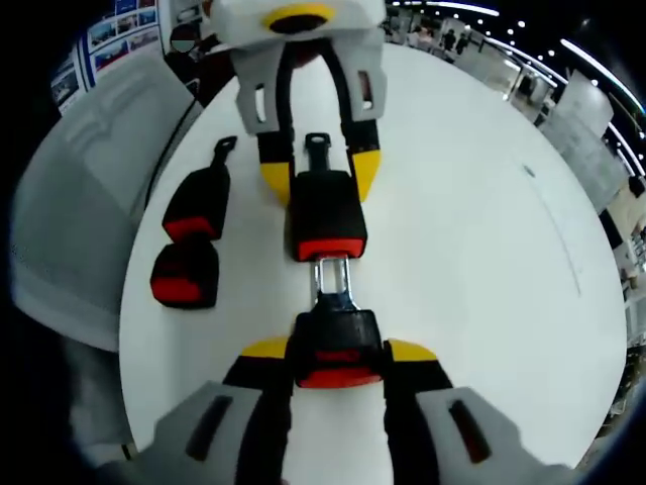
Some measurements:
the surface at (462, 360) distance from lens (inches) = 4.9
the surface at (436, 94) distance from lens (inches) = 14.8
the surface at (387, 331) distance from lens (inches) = 5.3
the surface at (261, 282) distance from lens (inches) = 5.8
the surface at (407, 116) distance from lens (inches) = 11.1
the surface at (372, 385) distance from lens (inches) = 4.6
